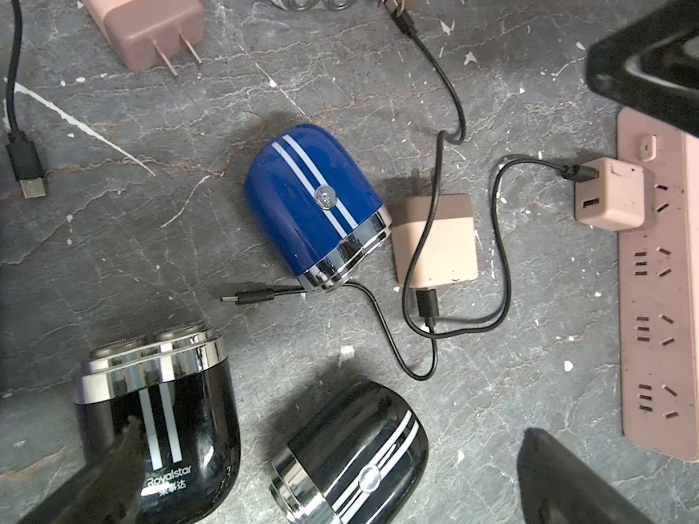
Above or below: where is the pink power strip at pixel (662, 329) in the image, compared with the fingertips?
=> Above.
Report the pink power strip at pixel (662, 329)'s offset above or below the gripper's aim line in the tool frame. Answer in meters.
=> down: 0.073
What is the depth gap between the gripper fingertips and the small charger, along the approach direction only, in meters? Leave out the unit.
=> 0.172
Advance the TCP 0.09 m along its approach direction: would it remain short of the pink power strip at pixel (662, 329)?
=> Yes.
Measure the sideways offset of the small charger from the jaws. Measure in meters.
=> right: 0.184
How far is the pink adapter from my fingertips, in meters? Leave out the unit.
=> 0.130
